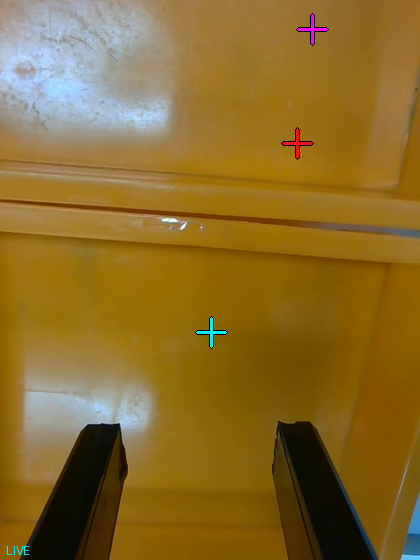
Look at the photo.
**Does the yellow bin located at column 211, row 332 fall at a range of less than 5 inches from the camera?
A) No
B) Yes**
A) No

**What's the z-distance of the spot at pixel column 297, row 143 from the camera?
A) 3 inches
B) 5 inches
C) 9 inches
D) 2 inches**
C) 9 inches

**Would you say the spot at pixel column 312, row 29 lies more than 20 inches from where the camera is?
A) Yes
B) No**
B) No

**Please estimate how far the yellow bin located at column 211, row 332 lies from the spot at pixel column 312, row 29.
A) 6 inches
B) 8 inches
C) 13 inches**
B) 8 inches

